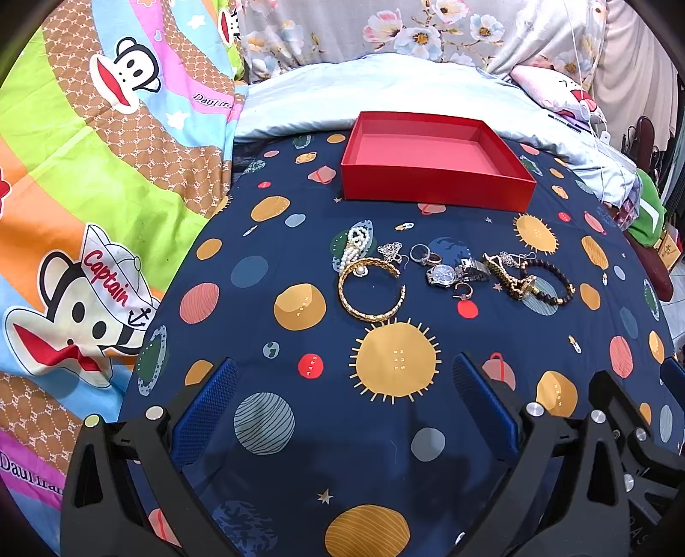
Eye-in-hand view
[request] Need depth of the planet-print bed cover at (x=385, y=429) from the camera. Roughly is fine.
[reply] 0.16 m
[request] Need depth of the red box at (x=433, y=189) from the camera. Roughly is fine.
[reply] 0.28 m
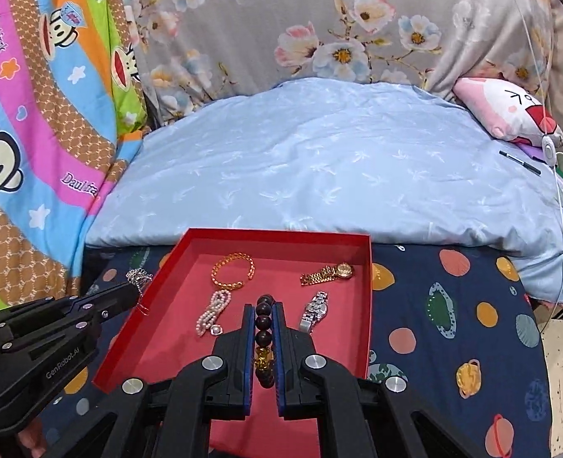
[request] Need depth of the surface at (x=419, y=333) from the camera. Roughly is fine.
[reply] 0.22 m
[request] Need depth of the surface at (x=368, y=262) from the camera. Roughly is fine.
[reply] 0.26 m
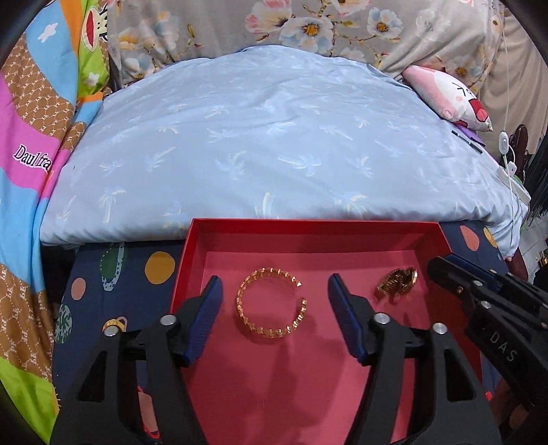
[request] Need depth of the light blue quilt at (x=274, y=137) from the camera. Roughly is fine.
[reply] 0.27 m
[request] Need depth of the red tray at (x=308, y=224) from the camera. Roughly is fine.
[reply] 0.17 m
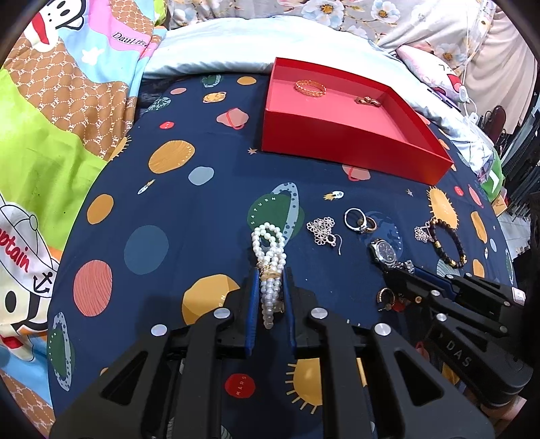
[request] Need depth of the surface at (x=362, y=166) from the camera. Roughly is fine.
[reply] 0.21 m
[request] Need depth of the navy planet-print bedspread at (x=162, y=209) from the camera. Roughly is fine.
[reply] 0.16 m
